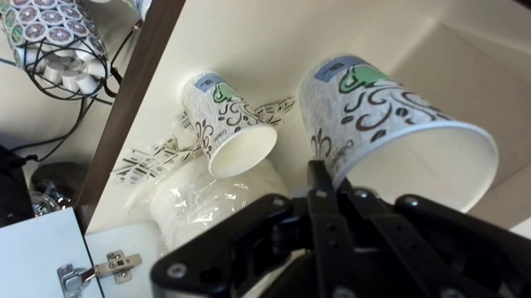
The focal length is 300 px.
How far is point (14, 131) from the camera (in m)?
1.002
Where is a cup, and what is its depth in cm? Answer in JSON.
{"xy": [237, 138], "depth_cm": 30.9}
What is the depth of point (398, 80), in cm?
46.6
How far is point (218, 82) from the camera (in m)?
0.359
